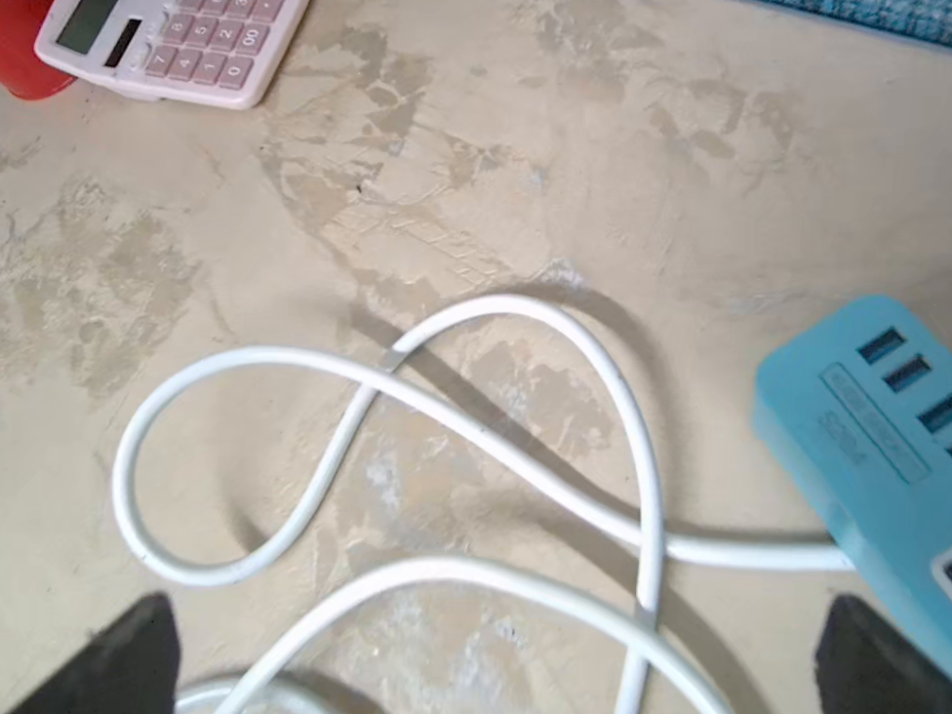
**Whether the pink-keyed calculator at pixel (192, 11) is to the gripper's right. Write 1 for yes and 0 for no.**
0

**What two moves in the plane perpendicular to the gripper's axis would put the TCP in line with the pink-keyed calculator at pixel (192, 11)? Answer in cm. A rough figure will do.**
left 18 cm, up 4 cm

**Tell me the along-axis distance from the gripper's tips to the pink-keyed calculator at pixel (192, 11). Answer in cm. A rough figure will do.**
34 cm

